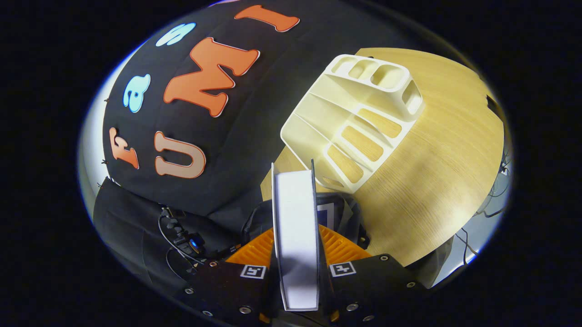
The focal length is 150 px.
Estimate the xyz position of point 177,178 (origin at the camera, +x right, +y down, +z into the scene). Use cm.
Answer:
(-65.8, 7.4, 64.7)

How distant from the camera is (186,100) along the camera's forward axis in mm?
413

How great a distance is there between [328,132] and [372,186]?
24.7 cm

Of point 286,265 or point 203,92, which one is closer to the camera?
point 286,265

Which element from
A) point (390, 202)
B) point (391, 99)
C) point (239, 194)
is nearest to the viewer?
point (391, 99)

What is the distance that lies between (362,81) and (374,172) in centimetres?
26.8

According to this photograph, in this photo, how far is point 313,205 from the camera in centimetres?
11.1

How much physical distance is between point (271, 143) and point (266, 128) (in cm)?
10.6

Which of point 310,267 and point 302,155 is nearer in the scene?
point 310,267

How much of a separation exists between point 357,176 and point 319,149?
0.18m

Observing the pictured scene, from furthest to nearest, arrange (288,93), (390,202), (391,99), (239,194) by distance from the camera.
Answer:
(239,194), (288,93), (390,202), (391,99)

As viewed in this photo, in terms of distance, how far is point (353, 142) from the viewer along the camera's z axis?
1.387 ft

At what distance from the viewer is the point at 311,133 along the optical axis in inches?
18.01

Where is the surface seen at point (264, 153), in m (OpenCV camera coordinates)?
(-0.144, -0.085, 0.759)

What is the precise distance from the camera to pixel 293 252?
9.8 cm

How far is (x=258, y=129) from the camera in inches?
25.48

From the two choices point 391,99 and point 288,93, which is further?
point 288,93

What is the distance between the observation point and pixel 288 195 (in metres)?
0.12

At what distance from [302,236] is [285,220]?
0.065 feet

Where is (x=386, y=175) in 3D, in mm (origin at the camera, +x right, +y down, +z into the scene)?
(246, 23, 321)

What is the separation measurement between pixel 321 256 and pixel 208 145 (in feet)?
2.27

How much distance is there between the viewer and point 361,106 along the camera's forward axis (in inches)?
15.93

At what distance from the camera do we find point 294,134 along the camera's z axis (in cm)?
43.9
